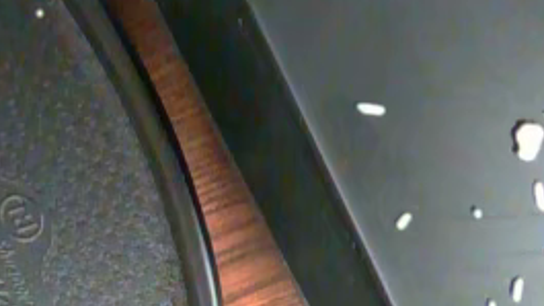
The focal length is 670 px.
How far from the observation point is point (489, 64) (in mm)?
165

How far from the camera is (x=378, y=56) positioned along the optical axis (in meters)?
0.17

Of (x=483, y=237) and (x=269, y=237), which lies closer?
(x=269, y=237)

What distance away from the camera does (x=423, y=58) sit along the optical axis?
16.8 cm

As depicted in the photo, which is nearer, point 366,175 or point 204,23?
point 204,23

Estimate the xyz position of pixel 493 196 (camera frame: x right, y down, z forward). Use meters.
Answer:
(0.057, 0.011, 0.171)

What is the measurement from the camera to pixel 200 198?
0.19m

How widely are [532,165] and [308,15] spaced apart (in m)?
0.07

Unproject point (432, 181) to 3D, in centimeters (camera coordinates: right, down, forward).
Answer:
(4.2, 0.8, 17.3)

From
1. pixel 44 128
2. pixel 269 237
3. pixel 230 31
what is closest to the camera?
pixel 269 237

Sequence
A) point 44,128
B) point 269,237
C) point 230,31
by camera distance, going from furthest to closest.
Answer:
point 44,128 → point 230,31 → point 269,237

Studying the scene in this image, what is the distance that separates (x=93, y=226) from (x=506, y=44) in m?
0.12

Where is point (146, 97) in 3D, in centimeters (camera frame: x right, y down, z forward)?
(-3.2, -1.4, 17.5)

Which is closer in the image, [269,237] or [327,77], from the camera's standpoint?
[269,237]

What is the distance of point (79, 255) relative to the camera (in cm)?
19.3

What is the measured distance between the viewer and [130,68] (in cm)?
17.4

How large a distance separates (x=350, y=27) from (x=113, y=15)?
0.198 feet

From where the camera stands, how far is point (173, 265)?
0.616ft

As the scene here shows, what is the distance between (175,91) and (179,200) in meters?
0.03

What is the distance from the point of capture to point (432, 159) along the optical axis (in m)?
0.17

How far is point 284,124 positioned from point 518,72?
59 millimetres

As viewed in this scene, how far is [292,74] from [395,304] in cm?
6.8

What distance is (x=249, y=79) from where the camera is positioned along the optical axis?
0.17 m
